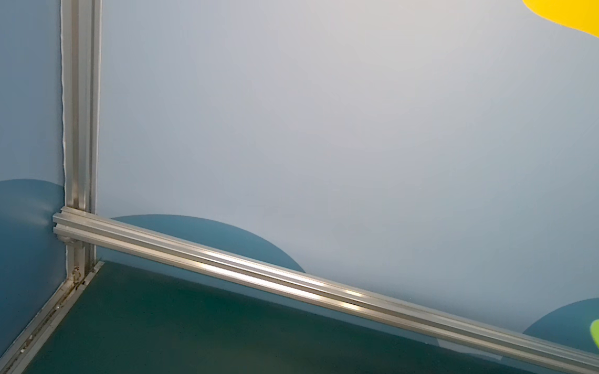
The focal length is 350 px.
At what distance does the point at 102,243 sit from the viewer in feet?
1.591

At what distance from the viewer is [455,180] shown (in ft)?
1.688

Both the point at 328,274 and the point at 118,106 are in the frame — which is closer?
the point at 118,106

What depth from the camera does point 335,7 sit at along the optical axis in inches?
16.72

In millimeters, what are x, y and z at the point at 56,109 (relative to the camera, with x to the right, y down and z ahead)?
(-309, -90, 431)

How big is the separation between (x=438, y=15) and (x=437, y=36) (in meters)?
0.021

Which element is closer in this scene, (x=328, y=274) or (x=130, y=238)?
(x=130, y=238)

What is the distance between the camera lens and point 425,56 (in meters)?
0.449

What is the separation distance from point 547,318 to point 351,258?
1.169 feet

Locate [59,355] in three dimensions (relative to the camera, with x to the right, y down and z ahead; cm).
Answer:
(-29.4, 19.2, 39.8)

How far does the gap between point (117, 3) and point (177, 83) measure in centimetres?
10.5

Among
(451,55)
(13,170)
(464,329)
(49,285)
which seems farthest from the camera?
(464,329)

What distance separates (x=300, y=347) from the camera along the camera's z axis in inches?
20.61

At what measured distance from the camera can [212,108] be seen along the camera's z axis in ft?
1.535

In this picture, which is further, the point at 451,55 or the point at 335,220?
the point at 335,220

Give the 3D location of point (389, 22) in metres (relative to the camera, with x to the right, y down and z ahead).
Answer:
(0.101, -0.175, 0.432)

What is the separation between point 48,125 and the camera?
42.1 centimetres

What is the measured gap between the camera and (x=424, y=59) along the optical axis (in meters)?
0.449

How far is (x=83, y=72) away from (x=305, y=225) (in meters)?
0.354

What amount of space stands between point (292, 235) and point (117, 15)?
0.359 metres

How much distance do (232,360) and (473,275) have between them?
39.8 centimetres

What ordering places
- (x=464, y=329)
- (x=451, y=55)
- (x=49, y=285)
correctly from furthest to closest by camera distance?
(x=464, y=329)
(x=49, y=285)
(x=451, y=55)

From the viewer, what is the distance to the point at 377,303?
21.63 inches
